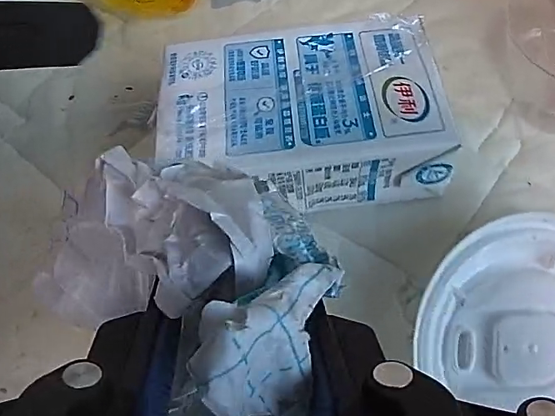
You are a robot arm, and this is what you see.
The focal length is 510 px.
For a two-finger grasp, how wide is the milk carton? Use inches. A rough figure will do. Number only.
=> 3
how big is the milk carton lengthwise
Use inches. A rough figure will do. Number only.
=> 4
